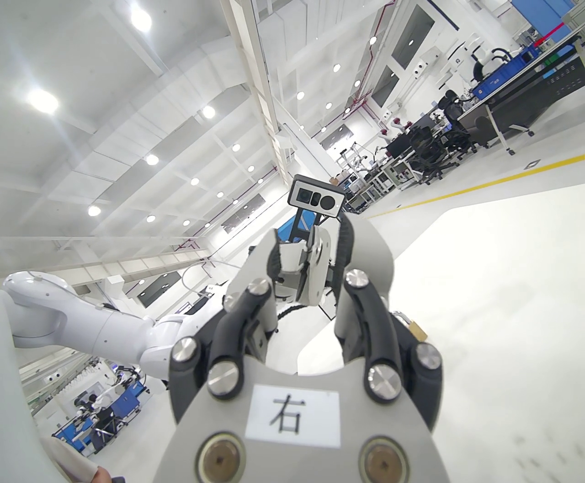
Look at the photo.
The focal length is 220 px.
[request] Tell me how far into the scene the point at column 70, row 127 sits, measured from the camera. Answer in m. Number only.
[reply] 2.51
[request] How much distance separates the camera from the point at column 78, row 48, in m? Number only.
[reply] 1.99
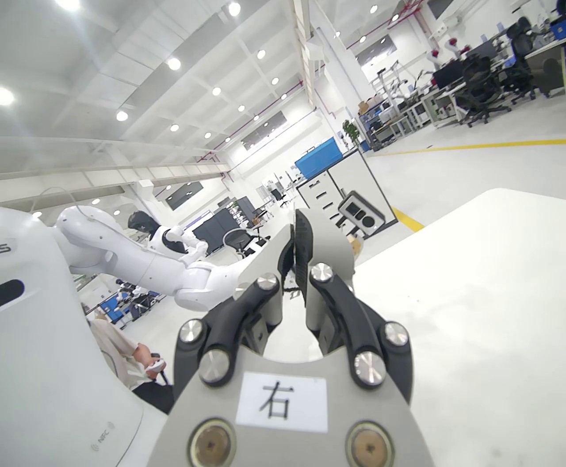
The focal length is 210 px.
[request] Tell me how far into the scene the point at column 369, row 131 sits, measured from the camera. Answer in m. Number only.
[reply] 5.62
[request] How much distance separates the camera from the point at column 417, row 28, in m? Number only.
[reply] 5.20
